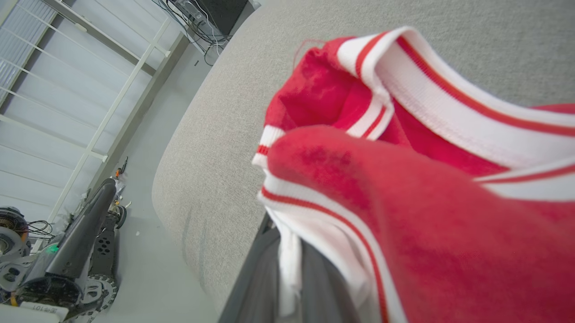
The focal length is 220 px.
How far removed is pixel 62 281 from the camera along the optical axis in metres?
0.169

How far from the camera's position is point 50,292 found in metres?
0.164

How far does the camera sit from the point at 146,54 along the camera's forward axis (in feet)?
7.599

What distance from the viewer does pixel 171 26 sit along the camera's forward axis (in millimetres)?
2325

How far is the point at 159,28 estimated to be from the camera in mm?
2305

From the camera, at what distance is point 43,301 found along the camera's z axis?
0.526 ft

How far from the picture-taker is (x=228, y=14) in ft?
5.298

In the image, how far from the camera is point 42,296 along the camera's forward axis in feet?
0.526

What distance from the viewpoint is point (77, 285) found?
175 millimetres
